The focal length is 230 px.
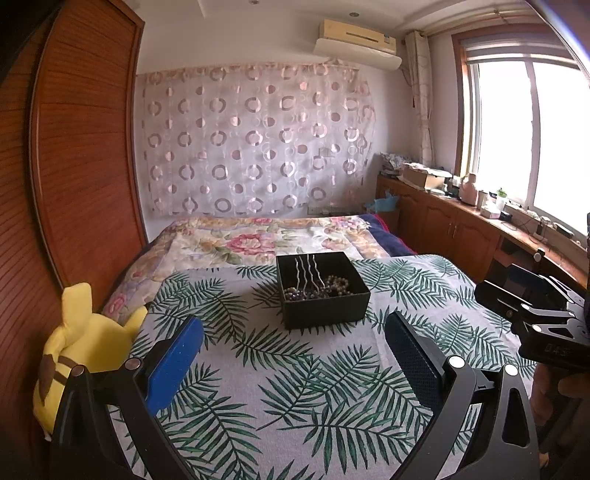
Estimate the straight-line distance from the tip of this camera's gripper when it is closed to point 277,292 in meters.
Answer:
0.278

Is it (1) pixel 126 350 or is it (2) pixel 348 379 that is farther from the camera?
(1) pixel 126 350

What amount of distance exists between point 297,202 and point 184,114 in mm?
1434

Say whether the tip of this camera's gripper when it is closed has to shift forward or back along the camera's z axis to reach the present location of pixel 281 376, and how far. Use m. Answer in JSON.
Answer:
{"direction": "forward", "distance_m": 0.123}

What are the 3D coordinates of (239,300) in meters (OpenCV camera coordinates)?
(-0.096, 0.086, 0.382)

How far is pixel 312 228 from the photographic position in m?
1.425

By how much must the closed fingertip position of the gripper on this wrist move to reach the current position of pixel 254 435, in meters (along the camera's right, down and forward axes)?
(-0.042, 0.161, 0.050)

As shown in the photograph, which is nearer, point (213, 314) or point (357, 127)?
point (213, 314)

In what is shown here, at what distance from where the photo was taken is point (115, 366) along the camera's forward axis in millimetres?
374

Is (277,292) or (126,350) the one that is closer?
(277,292)

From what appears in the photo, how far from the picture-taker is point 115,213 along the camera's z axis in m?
0.850

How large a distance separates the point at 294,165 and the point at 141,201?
1602 mm

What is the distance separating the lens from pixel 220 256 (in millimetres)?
1077

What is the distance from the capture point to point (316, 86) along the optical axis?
173.7 cm

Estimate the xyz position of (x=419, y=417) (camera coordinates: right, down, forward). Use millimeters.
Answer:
(148, 197, 185)

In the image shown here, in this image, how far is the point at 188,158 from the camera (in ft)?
6.030

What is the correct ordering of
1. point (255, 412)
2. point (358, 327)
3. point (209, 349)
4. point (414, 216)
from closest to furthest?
point (255, 412), point (209, 349), point (358, 327), point (414, 216)

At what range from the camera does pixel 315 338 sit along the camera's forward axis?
1.026 ft

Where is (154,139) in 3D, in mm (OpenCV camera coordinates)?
(-1333, -1059, 1666)

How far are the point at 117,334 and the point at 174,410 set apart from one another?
406 mm

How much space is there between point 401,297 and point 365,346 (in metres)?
0.146

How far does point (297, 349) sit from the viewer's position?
29.4 centimetres

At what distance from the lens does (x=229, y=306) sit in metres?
0.366

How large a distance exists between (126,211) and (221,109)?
1.324 metres

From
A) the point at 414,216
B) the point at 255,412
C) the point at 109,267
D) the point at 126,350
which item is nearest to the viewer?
the point at 255,412

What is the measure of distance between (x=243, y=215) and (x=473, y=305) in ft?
6.882

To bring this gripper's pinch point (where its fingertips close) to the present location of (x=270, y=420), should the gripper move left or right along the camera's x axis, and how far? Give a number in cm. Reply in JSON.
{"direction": "left", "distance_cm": 2.7}
